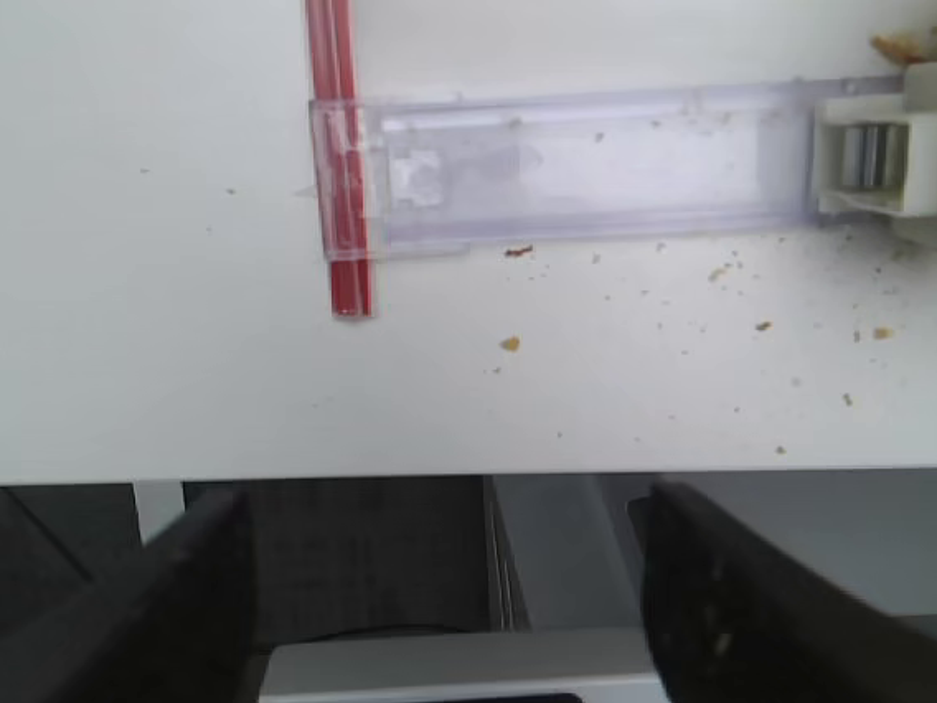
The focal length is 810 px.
Query: how much to move the arm left or right and up or down so it lines up with the red strip at (357, 281)
Use m.
Result: left 0.023, then up 0.011
Query: Tell me the distance from the camera to the red strip at (357, 281). Use m. Leave out the unit.
Result: 0.213
